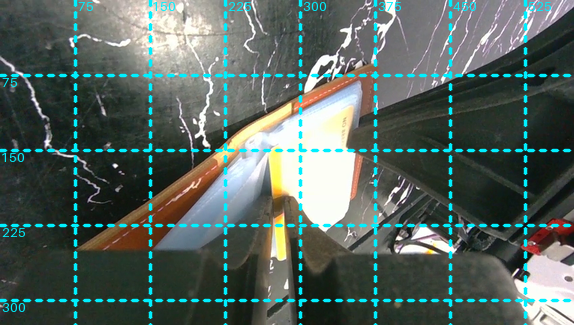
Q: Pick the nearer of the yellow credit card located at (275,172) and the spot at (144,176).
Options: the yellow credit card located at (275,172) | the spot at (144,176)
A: the spot at (144,176)
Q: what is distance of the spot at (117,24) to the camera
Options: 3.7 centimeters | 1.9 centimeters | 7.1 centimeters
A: 7.1 centimeters
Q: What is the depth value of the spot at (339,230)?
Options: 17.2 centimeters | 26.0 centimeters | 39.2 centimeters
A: 26.0 centimeters
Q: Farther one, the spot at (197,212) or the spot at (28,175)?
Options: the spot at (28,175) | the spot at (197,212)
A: the spot at (197,212)
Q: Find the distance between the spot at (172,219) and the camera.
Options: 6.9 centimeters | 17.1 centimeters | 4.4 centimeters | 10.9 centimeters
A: 10.9 centimeters
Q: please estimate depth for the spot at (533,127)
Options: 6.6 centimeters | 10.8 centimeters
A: 10.8 centimeters
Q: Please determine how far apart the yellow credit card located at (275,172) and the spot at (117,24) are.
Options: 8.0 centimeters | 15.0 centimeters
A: 8.0 centimeters
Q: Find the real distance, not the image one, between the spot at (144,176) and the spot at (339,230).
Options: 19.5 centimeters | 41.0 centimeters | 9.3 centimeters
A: 19.5 centimeters
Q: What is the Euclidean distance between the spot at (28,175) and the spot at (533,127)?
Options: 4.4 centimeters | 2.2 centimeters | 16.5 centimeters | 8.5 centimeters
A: 16.5 centimeters
